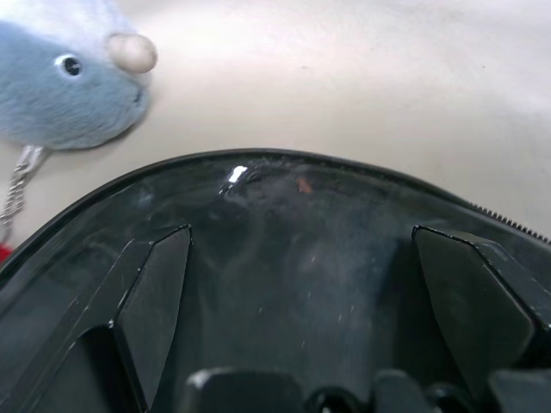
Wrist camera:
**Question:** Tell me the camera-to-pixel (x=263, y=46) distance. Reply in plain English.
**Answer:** Close to 199 millimeters.

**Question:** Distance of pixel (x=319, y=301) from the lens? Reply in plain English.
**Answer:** About 98 millimeters.

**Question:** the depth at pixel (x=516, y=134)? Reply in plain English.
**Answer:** About 150 millimeters from the camera.

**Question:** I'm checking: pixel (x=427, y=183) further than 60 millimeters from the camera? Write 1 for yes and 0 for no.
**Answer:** 1

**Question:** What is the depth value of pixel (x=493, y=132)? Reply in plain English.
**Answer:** Depth: 151 millimeters.

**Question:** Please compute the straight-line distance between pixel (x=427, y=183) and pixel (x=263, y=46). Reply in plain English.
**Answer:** Approximately 133 millimeters.

